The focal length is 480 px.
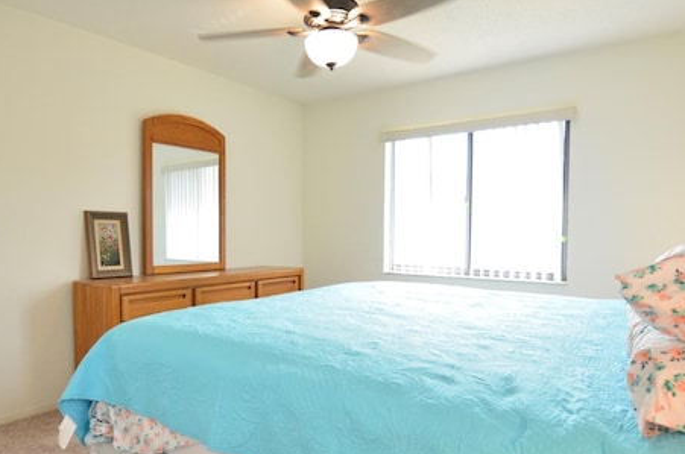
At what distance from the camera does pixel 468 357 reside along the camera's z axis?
1.37m

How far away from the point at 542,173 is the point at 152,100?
301 cm

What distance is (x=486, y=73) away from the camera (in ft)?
13.0

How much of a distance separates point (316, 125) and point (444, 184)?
149cm

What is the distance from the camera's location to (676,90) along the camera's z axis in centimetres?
334

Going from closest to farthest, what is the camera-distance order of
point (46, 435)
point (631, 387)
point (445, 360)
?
point (631, 387), point (445, 360), point (46, 435)

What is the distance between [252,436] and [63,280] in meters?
2.38

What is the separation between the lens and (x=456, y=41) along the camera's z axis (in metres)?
3.39

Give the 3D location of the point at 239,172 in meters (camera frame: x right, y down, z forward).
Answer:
(-0.94, -0.49, 4.32)

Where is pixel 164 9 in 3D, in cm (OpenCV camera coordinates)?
(-105, -127, 284)

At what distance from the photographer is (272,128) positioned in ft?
15.3

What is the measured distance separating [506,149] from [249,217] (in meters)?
2.27

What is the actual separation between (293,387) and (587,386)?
71 centimetres

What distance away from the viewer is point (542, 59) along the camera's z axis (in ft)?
12.3

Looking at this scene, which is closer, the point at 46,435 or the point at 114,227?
the point at 46,435

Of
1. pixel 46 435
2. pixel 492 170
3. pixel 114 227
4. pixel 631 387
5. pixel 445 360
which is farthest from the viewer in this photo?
pixel 492 170

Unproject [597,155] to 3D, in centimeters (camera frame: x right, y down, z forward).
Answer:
(179, -49, 357)

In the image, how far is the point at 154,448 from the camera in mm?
1483

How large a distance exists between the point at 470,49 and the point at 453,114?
680 millimetres

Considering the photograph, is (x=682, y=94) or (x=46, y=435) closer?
(x=46, y=435)

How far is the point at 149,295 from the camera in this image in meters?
2.98

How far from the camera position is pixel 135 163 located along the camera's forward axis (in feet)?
11.3

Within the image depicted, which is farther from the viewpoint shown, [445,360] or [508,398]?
[445,360]
